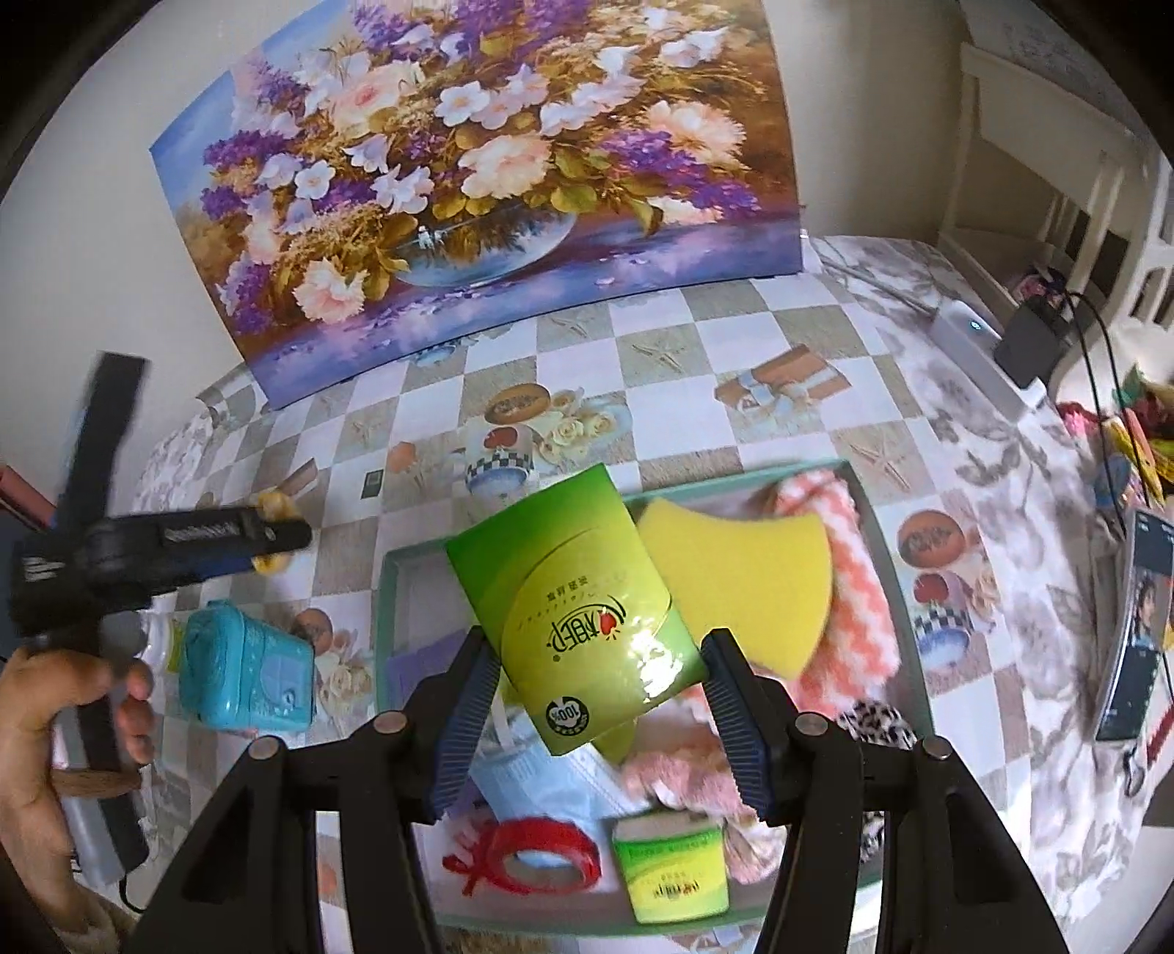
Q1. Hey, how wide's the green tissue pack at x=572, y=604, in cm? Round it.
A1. 4 centimetres

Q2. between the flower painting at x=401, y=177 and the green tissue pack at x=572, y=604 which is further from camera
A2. The flower painting

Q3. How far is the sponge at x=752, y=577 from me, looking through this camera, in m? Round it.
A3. 0.19 metres

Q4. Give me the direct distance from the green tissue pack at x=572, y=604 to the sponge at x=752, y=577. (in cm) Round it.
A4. 11 centimetres

